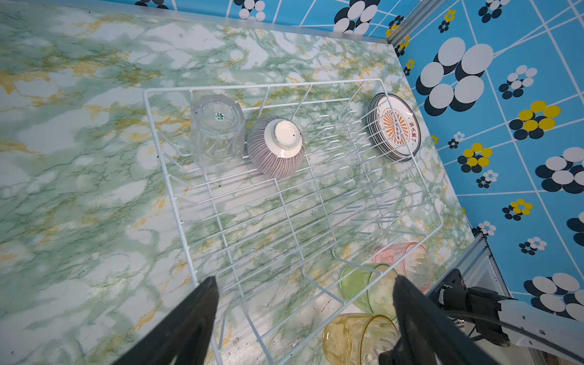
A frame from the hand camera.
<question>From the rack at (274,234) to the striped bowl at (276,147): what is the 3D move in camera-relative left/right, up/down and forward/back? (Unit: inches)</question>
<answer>Right by 0.3 inches, up by 5.8 inches, back by 1.4 inches.</answer>
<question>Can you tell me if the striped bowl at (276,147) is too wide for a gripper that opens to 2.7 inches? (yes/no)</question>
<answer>Yes.</answer>
